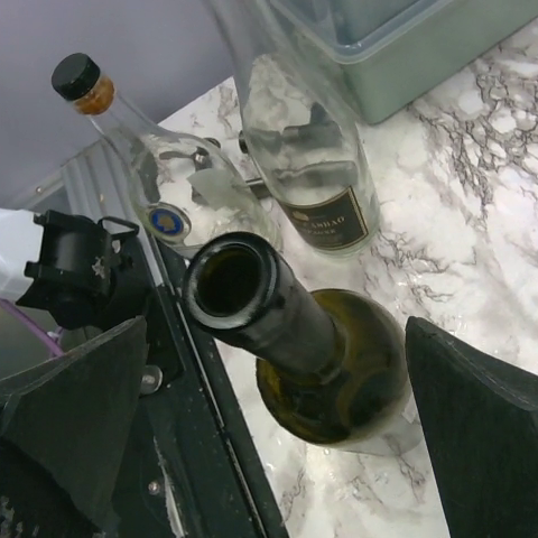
Input: If the dark green wine bottle at <326, 346> slides left in the image, does the sideways gap between it and the black cap at <75, 77> get smaller?
[A] yes
[B] no
Output: [A] yes
Input: Seen from the camera, is the motion left or right when the hand shifts sideways from where the dark green wine bottle at <326, 346> is to where the black cap at <75, 77> is?
[A] left
[B] right
Output: [A] left
